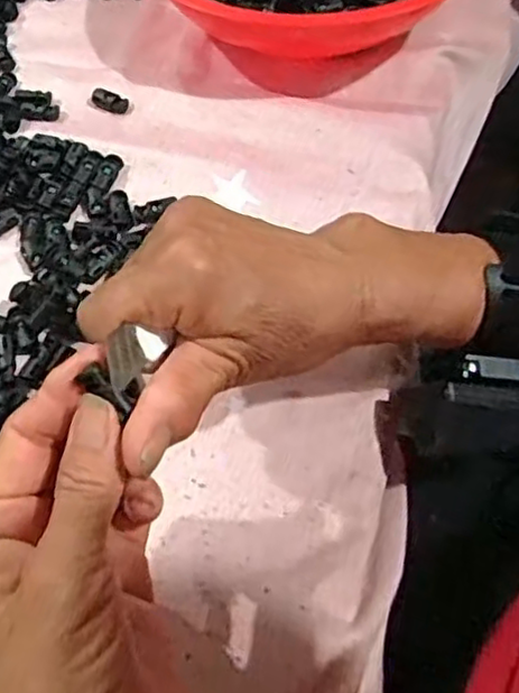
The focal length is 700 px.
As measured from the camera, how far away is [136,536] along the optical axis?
295 millimetres

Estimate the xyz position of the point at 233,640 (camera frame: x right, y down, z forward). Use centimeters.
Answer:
(-1.4, 11.1, 31.7)

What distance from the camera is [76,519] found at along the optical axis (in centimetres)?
23.7

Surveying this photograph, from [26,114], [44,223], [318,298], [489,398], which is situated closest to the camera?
[318,298]

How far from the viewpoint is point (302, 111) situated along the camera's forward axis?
18.00 inches

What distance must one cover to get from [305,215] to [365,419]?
0.418 ft

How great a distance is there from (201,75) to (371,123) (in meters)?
0.126

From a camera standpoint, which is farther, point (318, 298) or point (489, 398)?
point (489, 398)

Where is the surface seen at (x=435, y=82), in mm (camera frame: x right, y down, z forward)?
(119, -181, 482)

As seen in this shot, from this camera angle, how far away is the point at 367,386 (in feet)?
1.256

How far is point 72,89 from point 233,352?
296 mm

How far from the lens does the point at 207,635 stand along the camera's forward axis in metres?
0.319

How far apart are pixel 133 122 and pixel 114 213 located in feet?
0.283

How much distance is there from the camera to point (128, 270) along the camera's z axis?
27.4 cm

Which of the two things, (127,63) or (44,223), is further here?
(127,63)

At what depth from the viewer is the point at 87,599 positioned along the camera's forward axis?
227mm

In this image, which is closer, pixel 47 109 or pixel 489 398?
pixel 489 398

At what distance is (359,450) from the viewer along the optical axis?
36.2cm

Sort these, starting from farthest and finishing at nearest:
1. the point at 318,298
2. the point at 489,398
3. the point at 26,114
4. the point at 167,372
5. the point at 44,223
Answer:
the point at 26,114
the point at 44,223
the point at 489,398
the point at 318,298
the point at 167,372

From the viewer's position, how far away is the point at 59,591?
0.736 feet

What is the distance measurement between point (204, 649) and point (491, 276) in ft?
0.628

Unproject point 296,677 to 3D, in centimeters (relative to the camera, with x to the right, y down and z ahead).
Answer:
(0.9, 11.9, 31.0)

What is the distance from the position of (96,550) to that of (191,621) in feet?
0.333
